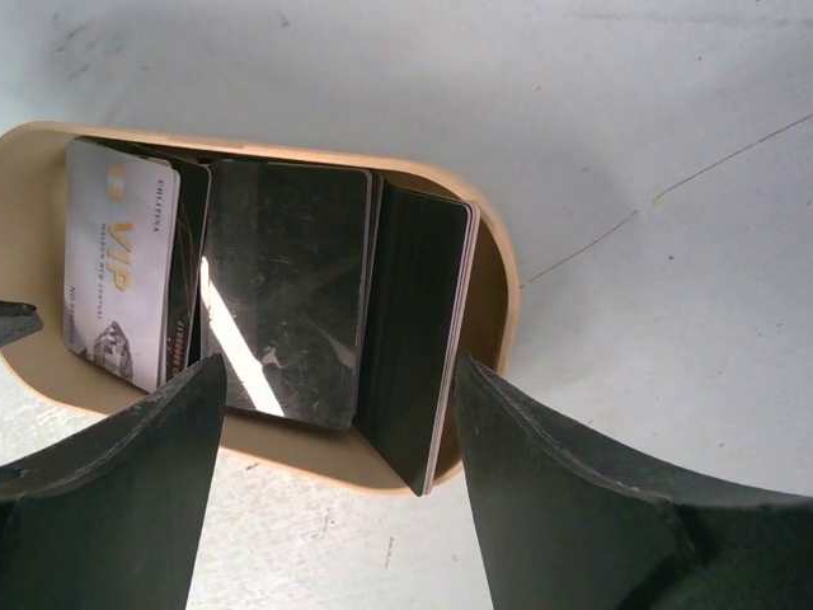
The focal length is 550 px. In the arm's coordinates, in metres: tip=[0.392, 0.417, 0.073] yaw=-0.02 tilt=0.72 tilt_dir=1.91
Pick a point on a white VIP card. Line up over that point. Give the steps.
White VIP card: pixel (120, 184)
Where the gripper would land: (363, 340)
Offset right in the image: about -0.090 m
Offset up in the image: about 0.048 m
Image right, in the arm's axes = (cos(yaw), sin(yaw)) = (cos(-0.02), sin(-0.02)) = (1.000, -0.020)
Image up, in the arm's axes = (-sin(yaw), cos(yaw)) = (0.020, 1.000)
Move = offset right * image right + offset up * image up = -0.090 * (1.000, -0.020) + 0.048 * (0.020, 1.000) = (-0.089, 0.050) m
Goal = tip + move = (0.392, 0.417) + (-0.089, 0.050) = (0.303, 0.467) m
Length of the move = sqrt((-0.089)^2 + 0.050^2) = 0.102 m
Lined up to begin with (within 0.02 m)? 0.102 >= 0.02, so no
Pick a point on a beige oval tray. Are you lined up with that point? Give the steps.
Beige oval tray: pixel (19, 184)
Where the gripper would land: (363, 340)
Offset right in the image: about -0.132 m
Offset up in the image: about 0.048 m
Image right, in the arm's axes = (cos(yaw), sin(yaw)) = (cos(-0.02), sin(-0.02)) = (1.000, -0.020)
Image up, in the arm's axes = (-sin(yaw), cos(yaw)) = (0.020, 1.000)
Move = offset right * image right + offset up * image up = -0.132 * (1.000, -0.020) + 0.048 * (0.020, 1.000) = (-0.131, 0.051) m
Goal = tip + move = (0.392, 0.417) + (-0.131, 0.051) = (0.261, 0.468) m
Length of the move = sqrt((-0.131)^2 + 0.051^2) = 0.141 m
Lined up (within 0.02 m)? 0.141 >= 0.02, so no
